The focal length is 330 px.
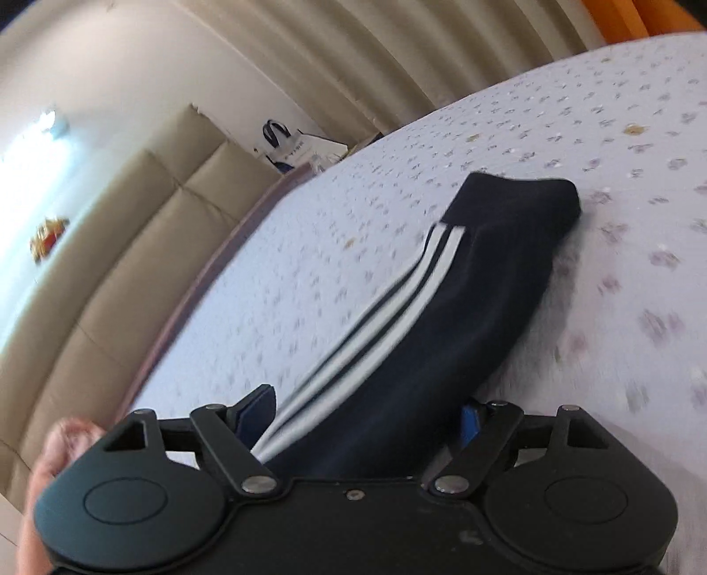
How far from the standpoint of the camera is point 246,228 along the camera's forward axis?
1132 mm

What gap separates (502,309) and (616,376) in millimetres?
61

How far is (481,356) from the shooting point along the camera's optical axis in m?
0.122

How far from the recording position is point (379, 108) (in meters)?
1.204

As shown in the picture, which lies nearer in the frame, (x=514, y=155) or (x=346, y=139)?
(x=514, y=155)

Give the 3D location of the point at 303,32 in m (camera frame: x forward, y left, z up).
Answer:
(0.976, 0.227, 1.127)

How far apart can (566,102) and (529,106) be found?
54 millimetres

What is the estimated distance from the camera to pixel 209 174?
1.164 meters

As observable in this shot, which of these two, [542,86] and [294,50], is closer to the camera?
[542,86]

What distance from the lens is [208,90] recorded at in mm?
1296

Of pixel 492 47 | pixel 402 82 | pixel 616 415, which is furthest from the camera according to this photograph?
pixel 402 82

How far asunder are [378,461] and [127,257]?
1.272m

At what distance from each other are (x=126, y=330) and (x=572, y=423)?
1.285 metres

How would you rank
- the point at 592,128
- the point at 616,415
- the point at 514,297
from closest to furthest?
the point at 616,415 → the point at 514,297 → the point at 592,128

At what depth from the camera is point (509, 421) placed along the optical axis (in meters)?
0.080

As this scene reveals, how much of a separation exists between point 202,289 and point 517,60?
1284 millimetres

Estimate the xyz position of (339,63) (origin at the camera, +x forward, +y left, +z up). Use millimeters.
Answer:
(1073, 81, 1004)

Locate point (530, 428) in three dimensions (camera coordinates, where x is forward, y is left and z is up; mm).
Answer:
(80, -49, -34)

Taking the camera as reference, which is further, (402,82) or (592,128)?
(402,82)

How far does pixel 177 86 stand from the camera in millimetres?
1205

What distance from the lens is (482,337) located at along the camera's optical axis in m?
0.127

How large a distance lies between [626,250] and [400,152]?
421mm

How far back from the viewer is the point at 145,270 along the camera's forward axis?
1.034 m
